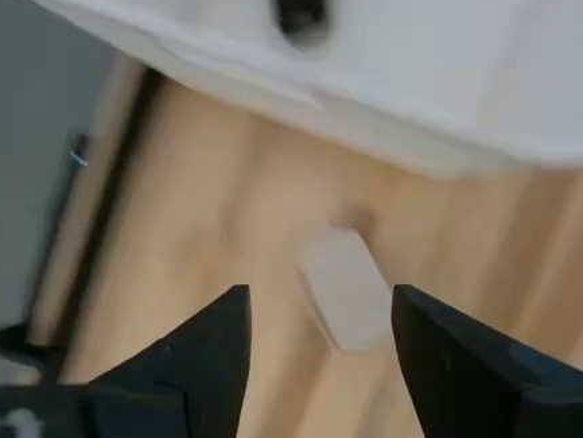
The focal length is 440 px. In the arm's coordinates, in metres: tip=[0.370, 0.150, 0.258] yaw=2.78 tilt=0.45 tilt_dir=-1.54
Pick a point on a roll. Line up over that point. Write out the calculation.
Roll: at (344, 291)
Going straight down, the gripper lands at: (357, 272)
Gap right in the image ≈ -0.012 m
Gap up in the image ≈ -0.017 m
Image right, in the arm's axes = (cos(yaw), sin(yaw)) = (cos(2.78), sin(2.78)) = (-0.935, 0.354)
Image up, in the arm's axes = (-sin(yaw), cos(yaw)) = (-0.354, -0.935)
Move = gap right * image right + gap up * image up = -0.012 * (-0.935, 0.354) + (-0.017) * (-0.354, -0.935) = (0.017, 0.012) m
Goal = tip + move = (0.370, 0.150) + (0.017, 0.012) = (0.387, 0.162) m
Length of the move = sqrt(0.017^2 + 0.012^2) = 0.021 m
Lined up already (within 0.02 m)? 0.021 >= 0.02, so no
